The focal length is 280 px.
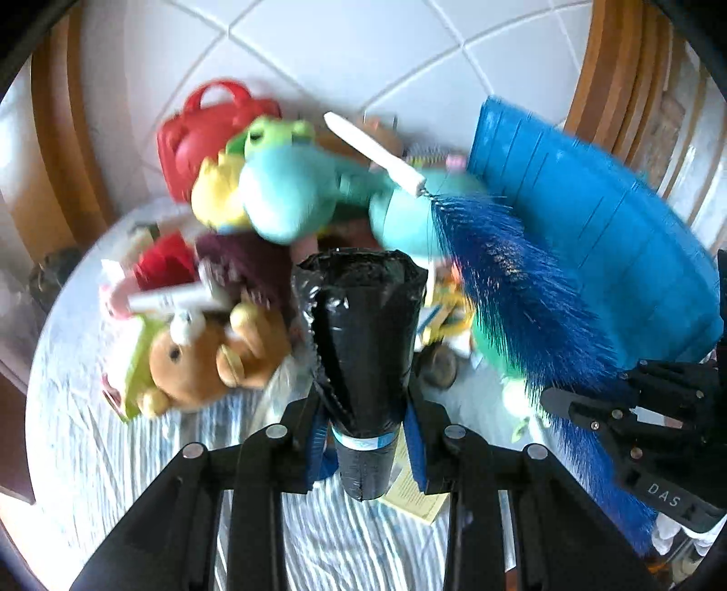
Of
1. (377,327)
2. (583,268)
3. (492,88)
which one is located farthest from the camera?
(492,88)

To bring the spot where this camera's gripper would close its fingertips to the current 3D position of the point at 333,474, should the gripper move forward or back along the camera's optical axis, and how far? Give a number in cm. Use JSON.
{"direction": "forward", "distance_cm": 12.4}

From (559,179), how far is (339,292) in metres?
0.422

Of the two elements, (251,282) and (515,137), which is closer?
(251,282)

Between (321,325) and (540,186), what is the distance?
44.6 centimetres

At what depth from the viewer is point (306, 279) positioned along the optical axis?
0.074 meters

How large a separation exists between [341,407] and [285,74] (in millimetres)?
745

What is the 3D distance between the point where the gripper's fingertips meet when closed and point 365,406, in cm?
4.3

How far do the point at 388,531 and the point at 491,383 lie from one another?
237mm

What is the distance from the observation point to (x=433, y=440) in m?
0.078

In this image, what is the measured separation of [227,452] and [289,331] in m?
0.244

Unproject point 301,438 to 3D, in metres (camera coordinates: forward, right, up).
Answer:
(0.079, -0.019, -0.041)

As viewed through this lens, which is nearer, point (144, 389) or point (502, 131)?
point (144, 389)

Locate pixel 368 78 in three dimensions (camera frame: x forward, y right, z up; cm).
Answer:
(54.2, 1.7, 57.9)

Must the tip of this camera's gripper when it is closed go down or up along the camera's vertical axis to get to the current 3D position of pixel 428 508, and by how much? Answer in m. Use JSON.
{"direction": "down", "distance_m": 0.186}

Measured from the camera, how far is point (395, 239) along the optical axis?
0.249m

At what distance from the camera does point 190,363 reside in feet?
0.794

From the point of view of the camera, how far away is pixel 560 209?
0.320 metres

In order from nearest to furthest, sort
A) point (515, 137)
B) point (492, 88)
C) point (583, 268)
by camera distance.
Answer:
point (583, 268)
point (515, 137)
point (492, 88)

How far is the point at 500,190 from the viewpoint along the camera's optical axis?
453 millimetres

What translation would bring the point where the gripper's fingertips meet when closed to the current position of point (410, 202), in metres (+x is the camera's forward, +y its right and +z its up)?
(0.096, 0.042, 0.123)

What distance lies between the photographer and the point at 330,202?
0.807ft

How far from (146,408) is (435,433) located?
0.295 metres

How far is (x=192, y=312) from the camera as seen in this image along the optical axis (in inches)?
10.29

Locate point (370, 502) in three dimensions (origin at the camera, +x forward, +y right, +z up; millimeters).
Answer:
(250, 9, -214)

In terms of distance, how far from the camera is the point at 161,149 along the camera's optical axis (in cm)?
43.8

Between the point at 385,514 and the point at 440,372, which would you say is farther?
the point at 440,372
